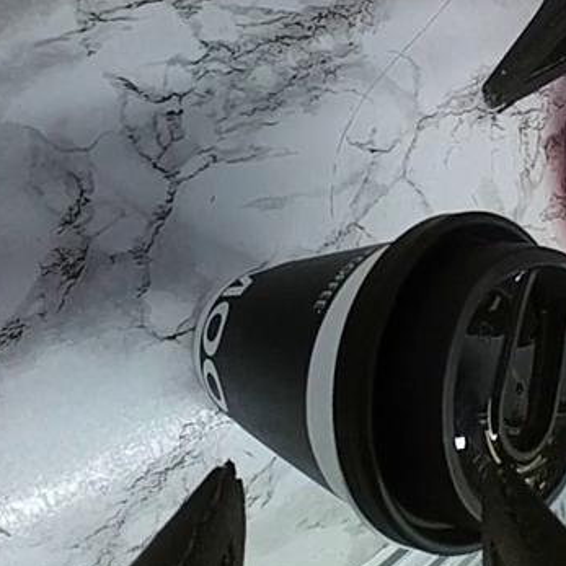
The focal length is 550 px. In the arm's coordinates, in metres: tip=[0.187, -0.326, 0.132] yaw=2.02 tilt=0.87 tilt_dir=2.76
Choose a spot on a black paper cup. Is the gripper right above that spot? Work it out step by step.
Black paper cup: pixel (289, 369)
Spot straight below the gripper: (315, 471)
Offset right in the image ~ 0.008 m (measured parallel to the ground, though from here the point appears left of the landing spot)
Offset up in the image ~ 0.018 m
Image right, in the arm's axes = (cos(yaw), sin(yaw)) = (cos(2.02), sin(2.02)) = (-0.434, 0.901)
Image up, in the arm's axes = (-sin(yaw), cos(yaw)) = (-0.901, -0.434)
Move = offset right * image right + offset up * image up = 0.008 * (-0.434, 0.901) + 0.018 * (-0.901, -0.434) = (-0.020, -0.001) m
Goal = tip + move = (0.187, -0.326) + (-0.020, -0.001) = (0.167, -0.327) m
Distance to move = sqrt((-0.020)**2 + (-0.001)**2) = 0.02002 m
Lined up (within 0.02 m)? 0.02002 >= 0.02, so no
